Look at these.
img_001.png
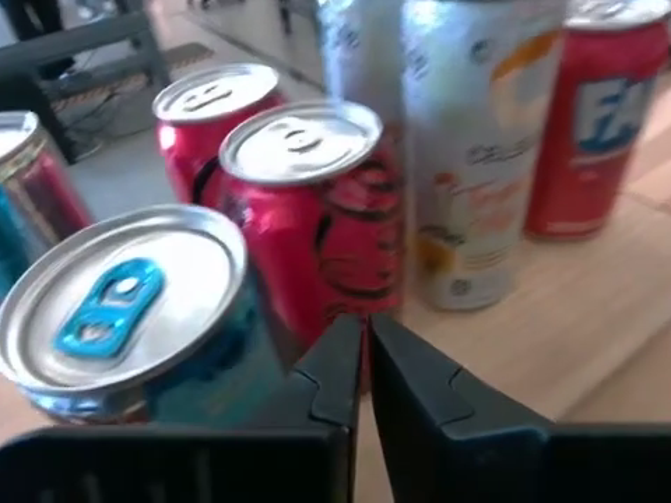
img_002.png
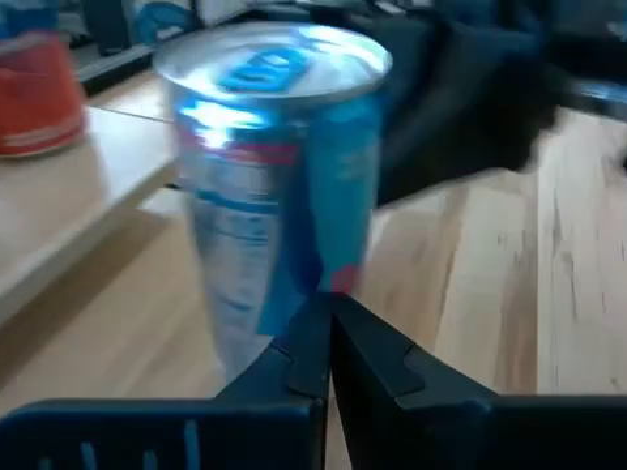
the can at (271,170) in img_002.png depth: 9.3 cm.
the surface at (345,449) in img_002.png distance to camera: 16.1 cm.
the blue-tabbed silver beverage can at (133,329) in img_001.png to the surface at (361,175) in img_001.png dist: 8.0 cm.
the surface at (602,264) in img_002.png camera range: 24.6 cm.
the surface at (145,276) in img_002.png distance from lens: 22.6 cm.
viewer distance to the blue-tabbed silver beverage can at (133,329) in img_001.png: 11.6 cm.
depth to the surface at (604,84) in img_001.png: 20.7 cm.
